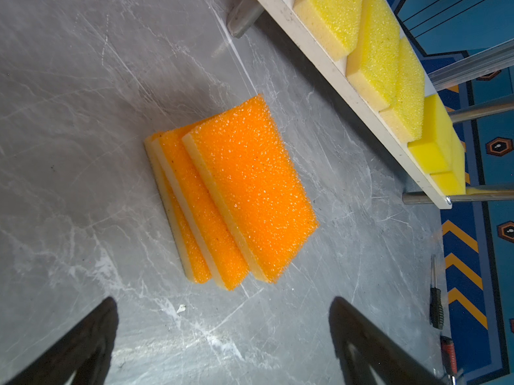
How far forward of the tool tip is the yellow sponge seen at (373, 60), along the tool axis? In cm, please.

19.5 centimetres

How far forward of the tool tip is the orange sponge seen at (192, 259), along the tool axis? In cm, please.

7.0 centimetres

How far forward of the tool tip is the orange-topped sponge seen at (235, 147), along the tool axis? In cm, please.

8.4 centimetres

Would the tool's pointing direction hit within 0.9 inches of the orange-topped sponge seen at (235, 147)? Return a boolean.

False

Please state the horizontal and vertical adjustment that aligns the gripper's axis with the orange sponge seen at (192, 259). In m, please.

Left 0.024 metres, down 0.039 metres

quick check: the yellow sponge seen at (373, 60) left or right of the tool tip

Right

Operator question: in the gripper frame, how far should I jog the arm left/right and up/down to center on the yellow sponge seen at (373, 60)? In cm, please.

Right 15.8 centimetres, up 9.4 centimetres

